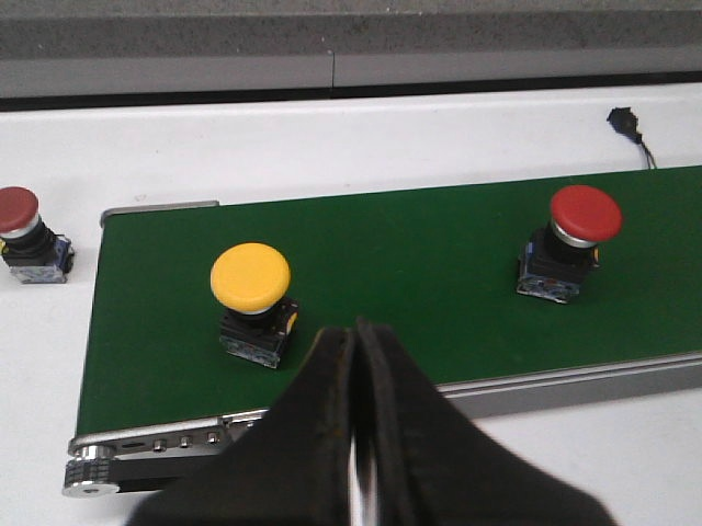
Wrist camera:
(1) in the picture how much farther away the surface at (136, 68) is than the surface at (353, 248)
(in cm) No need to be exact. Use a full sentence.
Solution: Along the optical axis, the surface at (136, 68) lies beyond the surface at (353, 248) by 14 cm.
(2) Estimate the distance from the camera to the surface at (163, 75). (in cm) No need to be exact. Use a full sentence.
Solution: The distance between the lens and the surface at (163, 75) is 51 cm.
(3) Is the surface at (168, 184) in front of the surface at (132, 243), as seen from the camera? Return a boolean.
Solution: false
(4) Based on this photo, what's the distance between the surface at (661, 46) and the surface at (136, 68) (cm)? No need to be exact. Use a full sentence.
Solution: Between the surface at (661, 46) and the surface at (136, 68), the distance is 51 cm.
